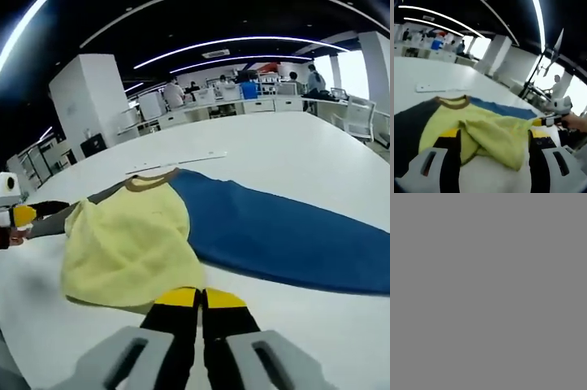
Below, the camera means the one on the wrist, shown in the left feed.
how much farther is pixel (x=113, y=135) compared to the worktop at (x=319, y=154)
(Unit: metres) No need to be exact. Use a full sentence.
From the viewpoint, pixel (x=113, y=135) is farther than the worktop at (x=319, y=154) by approximately 2.28 m.
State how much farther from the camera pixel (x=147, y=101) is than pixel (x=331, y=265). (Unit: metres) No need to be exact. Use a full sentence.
The additional distance from the camera to pixel (x=147, y=101), beyond pixel (x=331, y=265), is 2.03 m.
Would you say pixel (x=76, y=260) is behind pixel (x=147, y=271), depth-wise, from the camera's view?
Yes.
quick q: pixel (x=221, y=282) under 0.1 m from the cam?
No.
